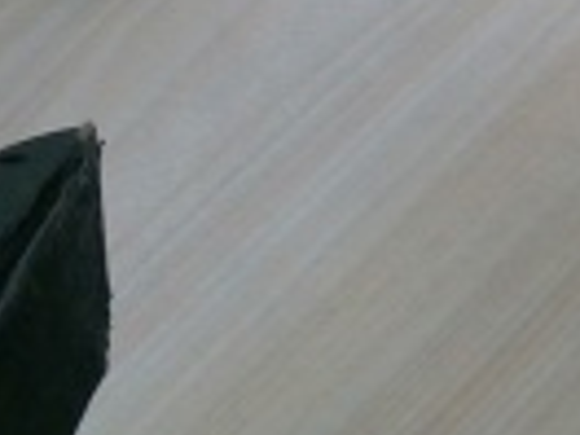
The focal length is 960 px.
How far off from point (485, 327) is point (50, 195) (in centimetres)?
15.5

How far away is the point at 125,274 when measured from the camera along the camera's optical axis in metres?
0.232

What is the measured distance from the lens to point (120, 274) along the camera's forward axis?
0.232 metres

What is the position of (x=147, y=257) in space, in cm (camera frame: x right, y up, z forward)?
(-3.4, -0.9, 23.2)

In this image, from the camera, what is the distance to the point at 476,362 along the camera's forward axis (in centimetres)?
22.4

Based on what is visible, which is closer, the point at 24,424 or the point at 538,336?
the point at 24,424

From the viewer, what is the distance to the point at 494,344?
224mm

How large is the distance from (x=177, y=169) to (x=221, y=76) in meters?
0.026

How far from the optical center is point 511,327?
225 mm

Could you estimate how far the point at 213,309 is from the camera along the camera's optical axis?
0.230m

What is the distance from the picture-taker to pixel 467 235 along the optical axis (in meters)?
0.229

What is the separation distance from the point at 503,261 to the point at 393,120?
1.69 inches

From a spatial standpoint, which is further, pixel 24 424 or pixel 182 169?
pixel 182 169

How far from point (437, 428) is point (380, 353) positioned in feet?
0.069

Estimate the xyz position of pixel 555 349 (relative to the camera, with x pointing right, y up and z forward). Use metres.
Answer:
(0.062, -0.030, 0.223)

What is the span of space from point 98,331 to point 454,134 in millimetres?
149

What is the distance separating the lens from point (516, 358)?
223 millimetres

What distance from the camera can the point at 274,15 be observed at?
24.0cm

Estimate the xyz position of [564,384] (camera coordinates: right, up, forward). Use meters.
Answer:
(0.063, -0.038, 0.222)

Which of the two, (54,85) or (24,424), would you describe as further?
(54,85)

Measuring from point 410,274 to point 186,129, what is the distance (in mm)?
65
